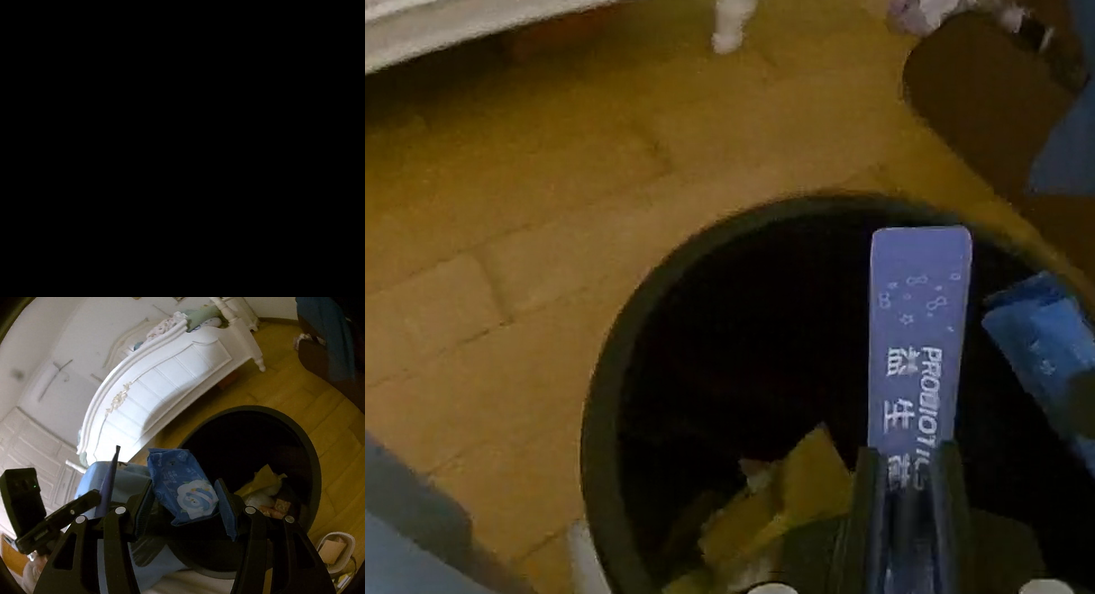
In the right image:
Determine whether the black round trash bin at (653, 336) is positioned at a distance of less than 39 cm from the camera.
yes
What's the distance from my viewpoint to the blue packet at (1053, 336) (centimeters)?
17.3 cm
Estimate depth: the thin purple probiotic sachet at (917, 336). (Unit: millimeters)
118 mm
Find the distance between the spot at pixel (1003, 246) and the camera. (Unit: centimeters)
34.5 cm
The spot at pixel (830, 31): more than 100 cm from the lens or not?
yes
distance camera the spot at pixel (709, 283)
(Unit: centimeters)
32.4 cm
